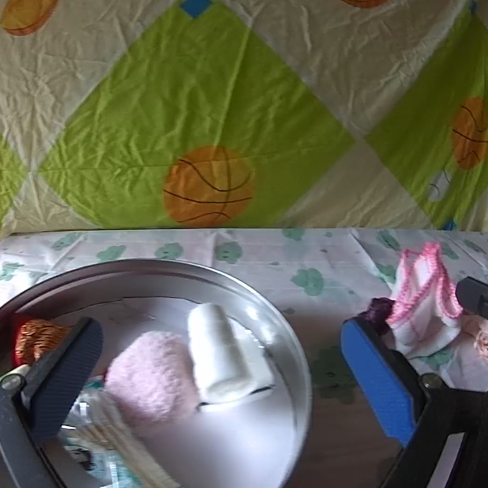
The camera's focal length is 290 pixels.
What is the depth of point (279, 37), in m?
0.343
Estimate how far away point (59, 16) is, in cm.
31.0
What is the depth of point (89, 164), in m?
0.430
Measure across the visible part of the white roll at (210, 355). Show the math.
Actual span ≈ 3.2 cm
Edge pixels: (193, 362), (238, 344)
Span in the image = √((238 - 193)² + (362 - 344)²) = 48 px
